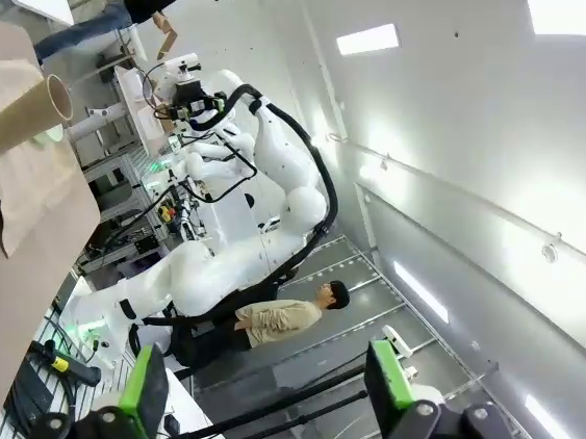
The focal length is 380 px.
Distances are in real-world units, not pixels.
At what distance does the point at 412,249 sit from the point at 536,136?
207.5 cm

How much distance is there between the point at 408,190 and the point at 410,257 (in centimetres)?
82.1

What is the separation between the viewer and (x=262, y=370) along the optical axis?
12.276ft

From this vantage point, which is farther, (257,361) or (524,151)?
(257,361)

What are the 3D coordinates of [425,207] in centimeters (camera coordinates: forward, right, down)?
(323.7, 118.0, -11.5)

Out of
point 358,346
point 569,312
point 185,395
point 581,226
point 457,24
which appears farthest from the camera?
point 358,346

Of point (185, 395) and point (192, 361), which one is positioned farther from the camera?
point (192, 361)

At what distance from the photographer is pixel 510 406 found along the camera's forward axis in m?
2.73

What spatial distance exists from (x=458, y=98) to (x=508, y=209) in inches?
33.39

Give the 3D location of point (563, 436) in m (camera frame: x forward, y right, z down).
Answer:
(2.034, 2.120, 1.656)

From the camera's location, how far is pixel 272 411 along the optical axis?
0.61m

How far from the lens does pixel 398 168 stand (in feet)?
11.36

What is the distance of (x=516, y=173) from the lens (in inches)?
82.80

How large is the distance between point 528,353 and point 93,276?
3343 mm

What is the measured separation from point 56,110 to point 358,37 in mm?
3380

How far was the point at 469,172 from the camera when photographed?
255.7cm

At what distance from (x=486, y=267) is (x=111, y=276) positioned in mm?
2930

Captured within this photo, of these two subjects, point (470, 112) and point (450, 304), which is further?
point (450, 304)

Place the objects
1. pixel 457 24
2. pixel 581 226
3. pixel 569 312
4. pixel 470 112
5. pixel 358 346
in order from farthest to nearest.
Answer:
pixel 358 346
pixel 470 112
pixel 457 24
pixel 569 312
pixel 581 226

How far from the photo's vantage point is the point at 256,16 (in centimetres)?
451.2

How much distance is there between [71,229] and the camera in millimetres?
749

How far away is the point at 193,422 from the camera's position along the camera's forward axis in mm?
1099

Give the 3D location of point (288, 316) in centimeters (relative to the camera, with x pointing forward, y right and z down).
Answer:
(253.5, -2.9, 66.8)
